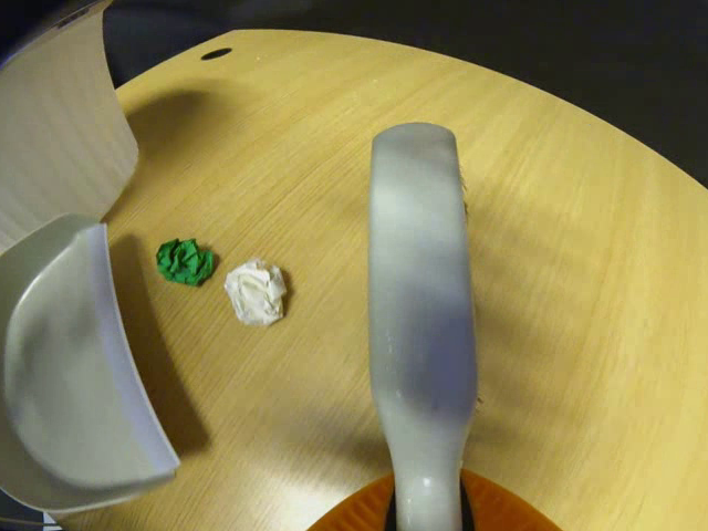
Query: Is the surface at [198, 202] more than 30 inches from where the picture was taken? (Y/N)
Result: N
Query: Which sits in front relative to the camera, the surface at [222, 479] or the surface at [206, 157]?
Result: the surface at [222, 479]
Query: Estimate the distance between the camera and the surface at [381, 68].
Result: 13.5 inches
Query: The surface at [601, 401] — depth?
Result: 6.8 inches
